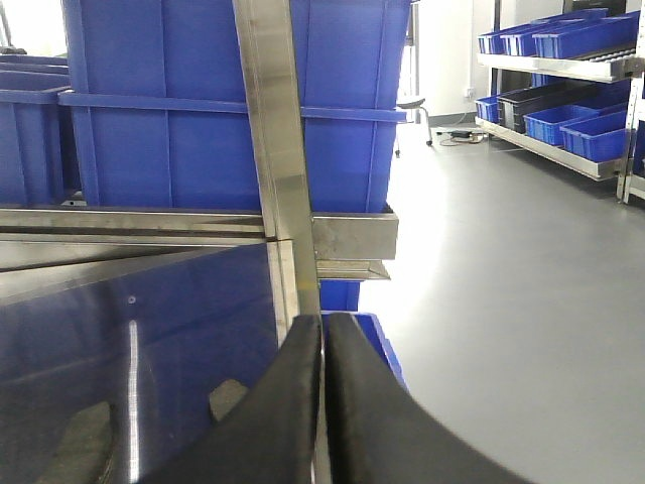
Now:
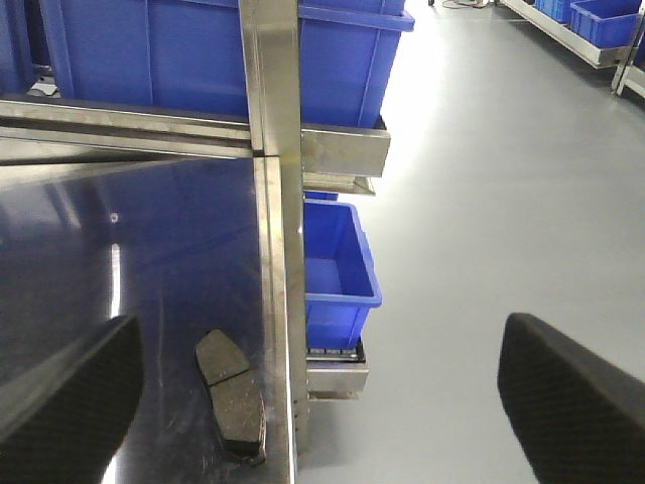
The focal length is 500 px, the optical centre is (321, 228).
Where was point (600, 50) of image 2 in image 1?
[597, 164]
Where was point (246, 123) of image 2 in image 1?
[259, 215]
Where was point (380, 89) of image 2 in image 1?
[383, 176]
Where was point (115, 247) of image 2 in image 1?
[132, 323]
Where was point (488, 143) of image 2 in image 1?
[504, 257]
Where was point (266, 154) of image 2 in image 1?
[279, 239]
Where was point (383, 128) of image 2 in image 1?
[390, 212]
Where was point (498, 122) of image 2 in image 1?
[510, 237]
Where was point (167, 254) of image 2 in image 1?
[182, 324]
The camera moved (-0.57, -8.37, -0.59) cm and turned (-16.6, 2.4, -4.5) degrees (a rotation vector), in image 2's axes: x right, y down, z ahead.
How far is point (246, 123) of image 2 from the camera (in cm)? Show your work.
Same point in image 1: (259, 215)
Lens distortion: small
Corrected for the turn = (259, 215) rotated by (16.6, -2.4, 4.5) degrees = (241, 58)
Disparity in y = 58 − 123 = -65 px
Pixels from centre = 58 − 228 = -170 px
Depth = (focal length × move down − pixels from centre × move ahead) / disparity = (500 × (-8.37) − (-170) × (-0.59)) / (-65) = (-4185 − 100.3) / (-65) = -4285.3 / (-65) = 65.9 cm
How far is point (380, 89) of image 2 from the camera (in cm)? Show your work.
Same point in image 1: (383, 176)
Lens distortion: small
Corrected for the turn = (383, 176) rotated by (16.6, -2.4, 4.5) degrees = (376, 26)
Disparity in y = 26 − 89 = -63 px
Pixels from centre = 26 − 228 = -202 px
Depth = (focal length × move down − pixels from centre × move ahead) / disparity = (500 × (-8.37) − (-202) × (-0.59)) / (-63) = (-4185 − 119.18) / (-63) = -4304.18 / (-63) = 68.3 cm
